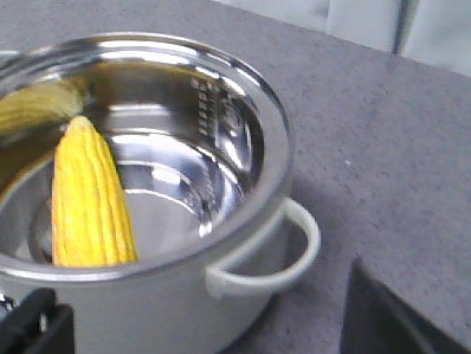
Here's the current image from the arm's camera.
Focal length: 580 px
- gripper pushed 7 inches where it points... still short of the pot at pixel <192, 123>? Answer yes or no.
= Yes
- The corn at pixel <92, 236> left of the gripper? Answer yes or no.
= Yes
- How much more must the gripper move forward for its fingers to be level with the corn at pixel <92, 236>? Report lengths in inches.
= 8.7
- The gripper needs to line up with the pot; what side-to-side move does that take? Report lengths in inches.
= left 0.2
